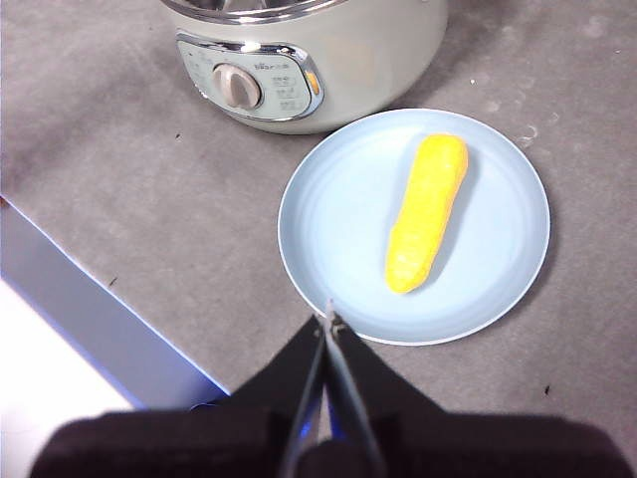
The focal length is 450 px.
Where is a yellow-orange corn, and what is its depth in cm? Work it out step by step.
Pixel: (427, 213)
Edge pixels: (399, 293), (450, 134)
Apparent size = sqrt((450 - 399)^2 + (293 - 134)^2) = 167 px
Actual size: about 13.1 cm
Depth = focal length * actual size / apparent size = 450 * 13.1 / 167 = 35.3 cm
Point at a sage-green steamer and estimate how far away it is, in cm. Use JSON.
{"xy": [368, 60], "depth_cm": 33.7}
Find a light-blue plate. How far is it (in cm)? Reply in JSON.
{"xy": [319, 219], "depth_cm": 37.0}
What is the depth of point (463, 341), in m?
0.313
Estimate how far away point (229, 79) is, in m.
0.334
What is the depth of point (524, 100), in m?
0.390
